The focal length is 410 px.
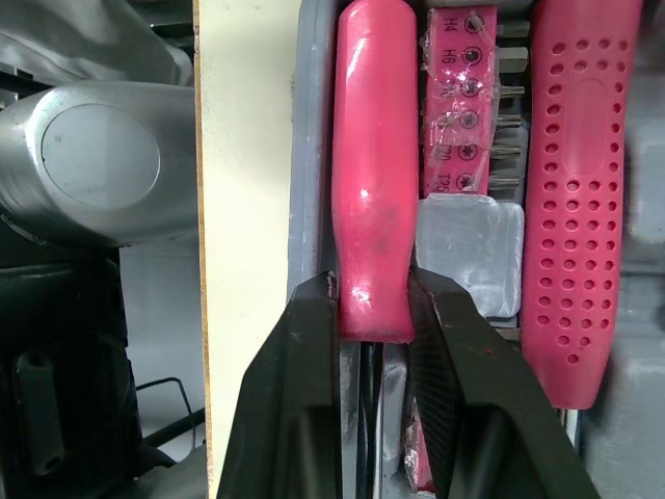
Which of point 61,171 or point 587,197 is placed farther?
point 61,171

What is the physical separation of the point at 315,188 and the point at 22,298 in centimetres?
16.2

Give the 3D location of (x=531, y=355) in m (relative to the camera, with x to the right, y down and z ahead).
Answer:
(0.049, 0.026, 0.099)

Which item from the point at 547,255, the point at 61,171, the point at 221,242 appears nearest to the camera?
the point at 547,255

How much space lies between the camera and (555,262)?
9.6 cm

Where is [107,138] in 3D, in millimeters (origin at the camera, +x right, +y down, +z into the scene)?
(-110, -55, 201)

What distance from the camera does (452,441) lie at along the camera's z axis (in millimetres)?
61

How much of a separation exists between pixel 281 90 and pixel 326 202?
4.1cm

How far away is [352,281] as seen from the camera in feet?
0.290

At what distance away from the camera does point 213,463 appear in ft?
0.453

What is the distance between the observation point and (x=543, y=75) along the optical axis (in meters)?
0.095

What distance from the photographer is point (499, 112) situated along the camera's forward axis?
10.2cm

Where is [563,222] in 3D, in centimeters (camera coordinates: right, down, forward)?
(5.5, -0.6, 9.5)

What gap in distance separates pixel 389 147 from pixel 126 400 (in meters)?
0.216

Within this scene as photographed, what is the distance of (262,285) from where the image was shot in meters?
0.127

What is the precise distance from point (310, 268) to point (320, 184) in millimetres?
22

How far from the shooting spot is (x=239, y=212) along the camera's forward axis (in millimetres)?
128

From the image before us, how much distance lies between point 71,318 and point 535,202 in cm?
20.9

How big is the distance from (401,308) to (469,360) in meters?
0.028

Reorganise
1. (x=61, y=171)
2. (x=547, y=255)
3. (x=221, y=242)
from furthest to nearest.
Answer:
(x=61, y=171) → (x=221, y=242) → (x=547, y=255)

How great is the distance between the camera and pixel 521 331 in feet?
0.333

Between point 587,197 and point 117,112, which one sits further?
point 117,112

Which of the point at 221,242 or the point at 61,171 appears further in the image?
the point at 61,171
